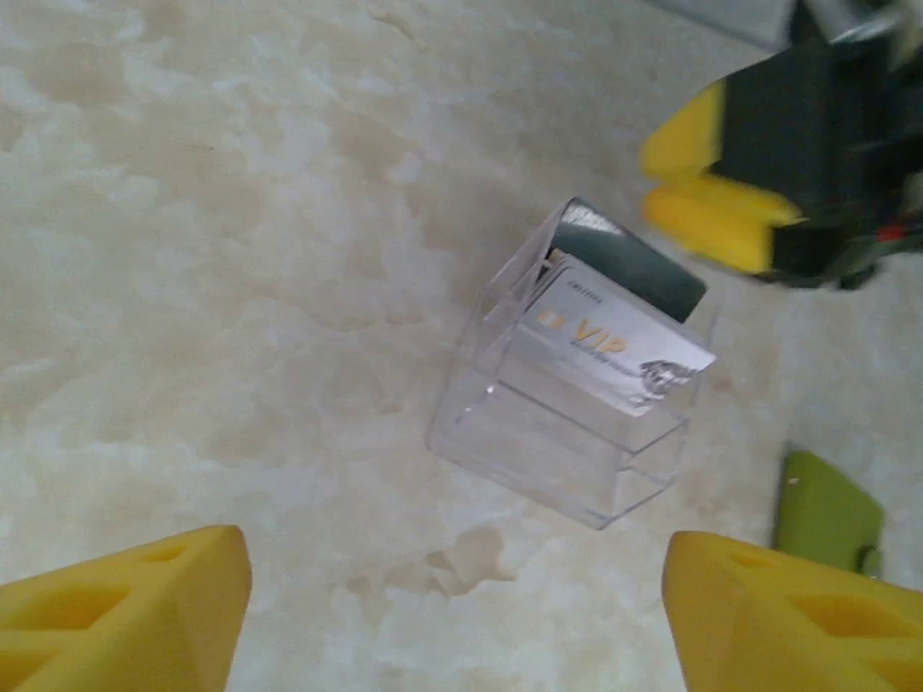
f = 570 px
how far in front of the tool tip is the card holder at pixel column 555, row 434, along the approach 179 mm
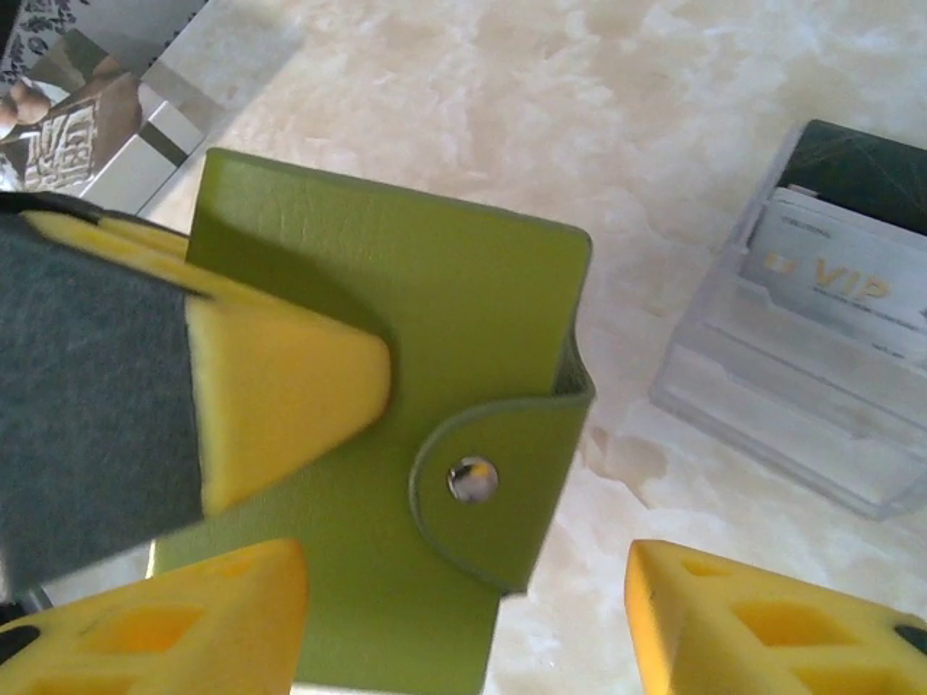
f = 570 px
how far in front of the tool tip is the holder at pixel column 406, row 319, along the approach 33 mm
